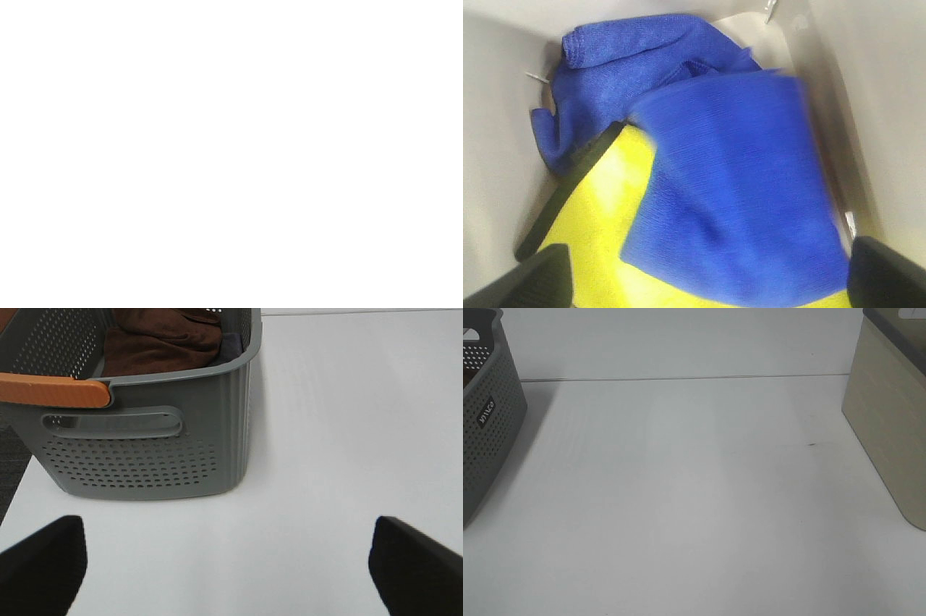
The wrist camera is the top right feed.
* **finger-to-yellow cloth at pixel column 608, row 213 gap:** 6.3 in
